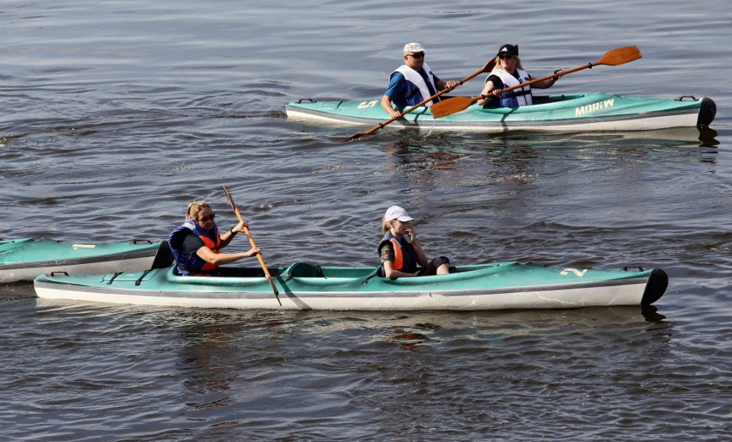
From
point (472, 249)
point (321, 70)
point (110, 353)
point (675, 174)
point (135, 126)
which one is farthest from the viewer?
point (321, 70)

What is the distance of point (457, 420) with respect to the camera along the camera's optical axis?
15047mm

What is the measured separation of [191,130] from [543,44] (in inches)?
483

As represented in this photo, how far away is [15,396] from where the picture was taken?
16656mm

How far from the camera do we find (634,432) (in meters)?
14.4

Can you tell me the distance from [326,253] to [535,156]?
6909 mm

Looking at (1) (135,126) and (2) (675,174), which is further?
(1) (135,126)

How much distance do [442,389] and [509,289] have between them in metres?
2.56

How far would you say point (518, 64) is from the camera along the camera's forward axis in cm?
2955

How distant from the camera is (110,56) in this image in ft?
154

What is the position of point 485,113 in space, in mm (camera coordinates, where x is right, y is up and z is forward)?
(1668, 1501, 30734)

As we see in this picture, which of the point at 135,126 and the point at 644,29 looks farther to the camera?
the point at 644,29

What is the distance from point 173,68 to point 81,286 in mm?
23528

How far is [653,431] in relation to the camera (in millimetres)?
14414

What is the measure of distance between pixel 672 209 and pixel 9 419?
9.82 m

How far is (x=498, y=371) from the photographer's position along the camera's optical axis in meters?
16.4

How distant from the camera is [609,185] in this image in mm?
25859

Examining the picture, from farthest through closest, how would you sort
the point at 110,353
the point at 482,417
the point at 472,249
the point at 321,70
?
the point at 321,70
the point at 472,249
the point at 110,353
the point at 482,417

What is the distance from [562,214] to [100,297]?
18.9 ft

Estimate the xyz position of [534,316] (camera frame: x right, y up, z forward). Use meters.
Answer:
(1.41, -0.80, 18.39)

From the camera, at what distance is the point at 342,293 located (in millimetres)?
18922

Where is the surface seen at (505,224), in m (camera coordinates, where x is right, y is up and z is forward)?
(1.48, -0.04, 23.44)

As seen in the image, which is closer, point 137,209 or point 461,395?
point 461,395
